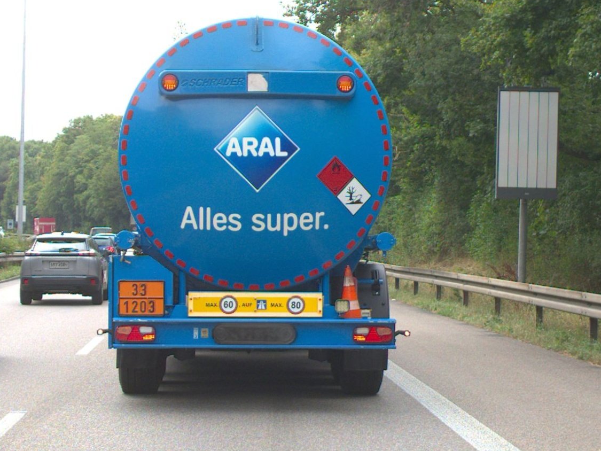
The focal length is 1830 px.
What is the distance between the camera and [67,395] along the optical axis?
1705 centimetres

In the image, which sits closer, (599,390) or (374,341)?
(374,341)

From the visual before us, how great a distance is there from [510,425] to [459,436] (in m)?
1.05

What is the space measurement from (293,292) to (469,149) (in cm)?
4328

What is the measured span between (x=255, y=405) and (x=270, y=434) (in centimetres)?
171

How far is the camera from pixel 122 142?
15091mm

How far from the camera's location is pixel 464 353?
2397 centimetres

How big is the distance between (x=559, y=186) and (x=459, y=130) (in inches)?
545

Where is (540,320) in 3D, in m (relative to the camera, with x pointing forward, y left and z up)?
(31.74, -4.15, -1.63)

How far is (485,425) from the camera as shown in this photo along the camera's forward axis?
14.6 m

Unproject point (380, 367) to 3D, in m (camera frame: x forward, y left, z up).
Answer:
(15.97, -0.70, -1.23)

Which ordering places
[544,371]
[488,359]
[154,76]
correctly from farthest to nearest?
[488,359] > [544,371] > [154,76]

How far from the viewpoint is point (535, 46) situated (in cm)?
2673

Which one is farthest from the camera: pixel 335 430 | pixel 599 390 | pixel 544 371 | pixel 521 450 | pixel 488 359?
pixel 488 359

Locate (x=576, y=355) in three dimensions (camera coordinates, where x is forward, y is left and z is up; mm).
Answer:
(23578, -3540, -1651)

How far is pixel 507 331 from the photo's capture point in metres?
29.5

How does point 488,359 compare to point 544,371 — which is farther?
point 488,359

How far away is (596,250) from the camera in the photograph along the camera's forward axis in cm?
3939

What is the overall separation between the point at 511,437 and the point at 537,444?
1.37 ft

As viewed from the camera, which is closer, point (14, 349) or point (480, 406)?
point (480, 406)

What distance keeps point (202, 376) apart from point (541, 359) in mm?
4991

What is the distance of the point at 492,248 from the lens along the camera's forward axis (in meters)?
58.0

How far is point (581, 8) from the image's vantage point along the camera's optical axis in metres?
26.6
